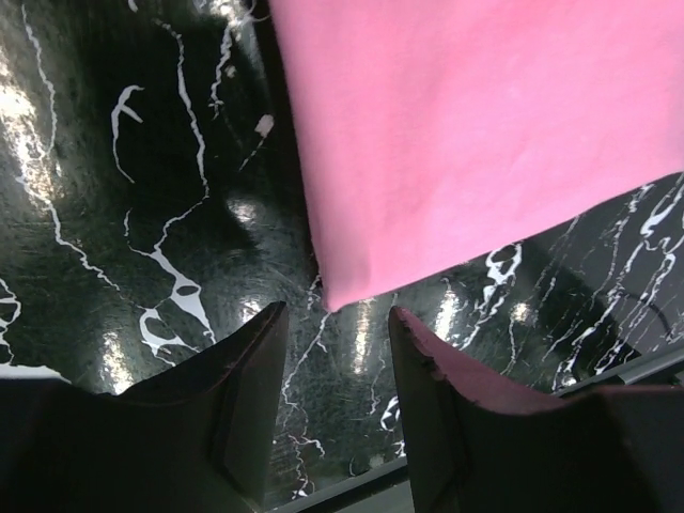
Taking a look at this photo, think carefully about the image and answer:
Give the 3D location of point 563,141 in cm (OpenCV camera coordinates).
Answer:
(8.4, -4.6, 15.8)

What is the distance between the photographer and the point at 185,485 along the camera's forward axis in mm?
62

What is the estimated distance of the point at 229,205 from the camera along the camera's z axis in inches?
5.47

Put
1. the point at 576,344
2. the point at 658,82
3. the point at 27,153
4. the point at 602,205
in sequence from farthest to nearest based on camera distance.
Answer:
the point at 576,344 → the point at 602,205 → the point at 658,82 → the point at 27,153

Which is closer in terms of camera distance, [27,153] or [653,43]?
[27,153]

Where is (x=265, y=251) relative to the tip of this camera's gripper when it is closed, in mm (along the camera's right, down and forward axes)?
(-27, -23, 6)

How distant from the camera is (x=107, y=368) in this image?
15.6 centimetres

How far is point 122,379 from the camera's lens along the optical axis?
16.2 centimetres

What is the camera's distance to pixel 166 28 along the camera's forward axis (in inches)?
4.10

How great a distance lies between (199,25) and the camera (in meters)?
0.107

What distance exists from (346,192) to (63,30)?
0.085m

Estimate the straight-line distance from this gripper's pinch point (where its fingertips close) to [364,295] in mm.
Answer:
24

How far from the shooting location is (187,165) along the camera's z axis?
0.126 meters

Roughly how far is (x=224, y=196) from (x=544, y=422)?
117mm

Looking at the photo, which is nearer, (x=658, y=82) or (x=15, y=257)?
(x=15, y=257)

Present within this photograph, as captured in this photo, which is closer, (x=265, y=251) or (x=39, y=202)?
(x=39, y=202)

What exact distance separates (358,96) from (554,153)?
8.7 cm

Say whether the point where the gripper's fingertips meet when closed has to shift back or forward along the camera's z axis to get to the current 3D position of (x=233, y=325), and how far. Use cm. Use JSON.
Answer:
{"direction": "forward", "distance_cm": 2.1}

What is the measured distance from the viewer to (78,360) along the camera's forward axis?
0.487 ft

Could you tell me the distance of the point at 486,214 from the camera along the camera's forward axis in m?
0.168

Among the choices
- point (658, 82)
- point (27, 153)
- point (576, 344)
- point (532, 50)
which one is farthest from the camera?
point (576, 344)

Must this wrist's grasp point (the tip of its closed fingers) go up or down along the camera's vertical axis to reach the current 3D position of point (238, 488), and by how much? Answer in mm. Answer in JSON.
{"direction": "down", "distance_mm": 27}

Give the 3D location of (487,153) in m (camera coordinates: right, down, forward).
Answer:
(0.052, -0.039, 0.150)

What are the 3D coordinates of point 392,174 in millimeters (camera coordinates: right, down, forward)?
(17, -29, 141)

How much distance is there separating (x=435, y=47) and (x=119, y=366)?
0.512ft

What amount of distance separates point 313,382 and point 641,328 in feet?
1.073

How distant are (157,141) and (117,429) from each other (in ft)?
0.312
